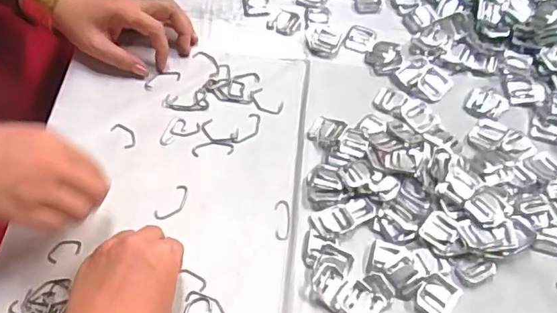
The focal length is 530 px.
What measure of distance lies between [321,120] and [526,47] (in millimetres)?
246

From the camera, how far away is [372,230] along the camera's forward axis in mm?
470

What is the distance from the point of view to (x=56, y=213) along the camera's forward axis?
387 millimetres

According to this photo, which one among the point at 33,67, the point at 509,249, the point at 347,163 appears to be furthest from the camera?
the point at 33,67

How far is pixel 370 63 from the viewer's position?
1.945 feet

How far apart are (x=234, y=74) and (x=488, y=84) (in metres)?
0.27

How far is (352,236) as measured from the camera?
469 mm

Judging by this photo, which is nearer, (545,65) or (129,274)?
(129,274)

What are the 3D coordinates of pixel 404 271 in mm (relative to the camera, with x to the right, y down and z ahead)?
(105, 97, 441)

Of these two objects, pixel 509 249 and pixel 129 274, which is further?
pixel 509 249

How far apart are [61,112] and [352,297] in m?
0.35

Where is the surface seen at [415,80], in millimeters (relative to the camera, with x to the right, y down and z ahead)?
(143, -78, 575)

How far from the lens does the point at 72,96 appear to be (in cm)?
55.6

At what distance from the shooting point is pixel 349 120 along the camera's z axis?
546mm

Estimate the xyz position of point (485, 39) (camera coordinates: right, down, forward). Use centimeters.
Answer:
(22.5, -12.5, 60.6)

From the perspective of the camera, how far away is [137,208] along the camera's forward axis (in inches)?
18.82

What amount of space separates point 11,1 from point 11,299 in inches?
13.96

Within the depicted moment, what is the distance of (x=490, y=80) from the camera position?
1.912ft

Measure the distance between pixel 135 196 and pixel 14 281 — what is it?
0.13 m

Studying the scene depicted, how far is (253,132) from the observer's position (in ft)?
1.76

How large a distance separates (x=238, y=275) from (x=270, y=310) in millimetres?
42

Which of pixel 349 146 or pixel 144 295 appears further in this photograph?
pixel 349 146

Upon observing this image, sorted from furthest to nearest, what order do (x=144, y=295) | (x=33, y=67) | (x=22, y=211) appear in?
(x=33, y=67)
(x=22, y=211)
(x=144, y=295)
